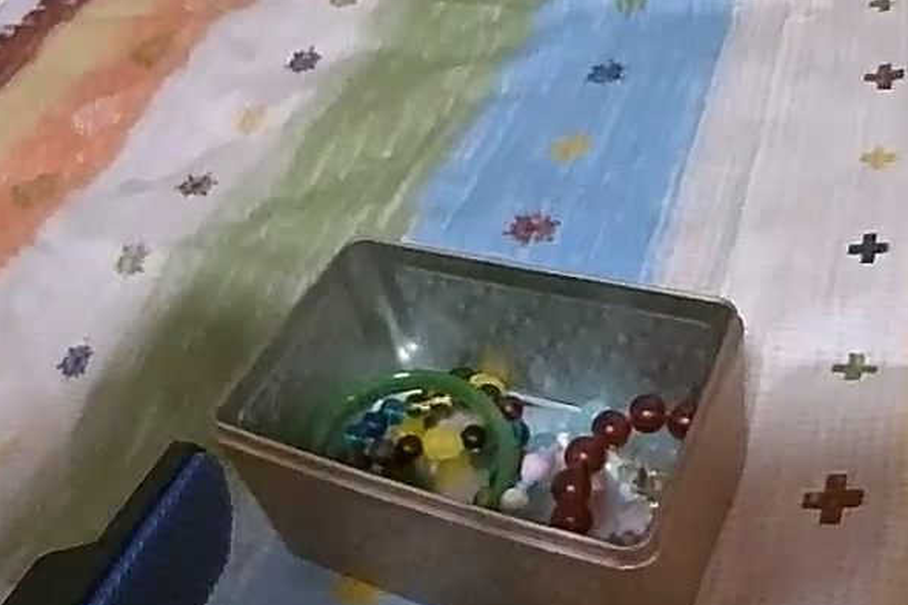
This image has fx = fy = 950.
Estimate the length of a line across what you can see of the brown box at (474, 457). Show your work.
Real size: about 11.3 cm
Opposite edges: (431, 604), (530, 268)
Apparent size = sqrt((530 - 431)^2 + (604 - 268)^2) = 350 px
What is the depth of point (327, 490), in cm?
25.5
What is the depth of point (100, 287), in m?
0.417
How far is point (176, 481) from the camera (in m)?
0.098
